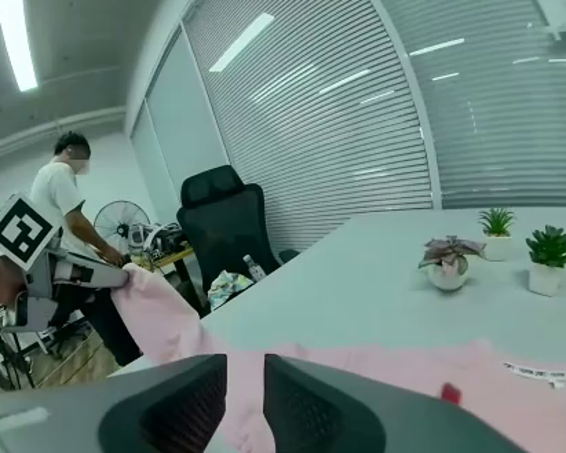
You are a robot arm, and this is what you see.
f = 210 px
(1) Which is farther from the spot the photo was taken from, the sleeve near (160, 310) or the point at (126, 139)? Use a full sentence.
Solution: Seen from the camera, of the sleeve near (160, 310) and the point at (126, 139) the further one is the point at (126, 139).
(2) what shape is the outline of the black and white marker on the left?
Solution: It's a square, tilted in this view.
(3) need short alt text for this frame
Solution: A robot gripper lifts pink fabric off a table in an office while a person stands in the background.
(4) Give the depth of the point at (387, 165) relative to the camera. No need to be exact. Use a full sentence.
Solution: The picture puts the point at (387, 165) at a depth of 779 mm.
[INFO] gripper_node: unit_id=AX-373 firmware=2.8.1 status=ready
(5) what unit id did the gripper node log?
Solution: The logged unit id is AX-373.
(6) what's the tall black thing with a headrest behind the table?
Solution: an office chair
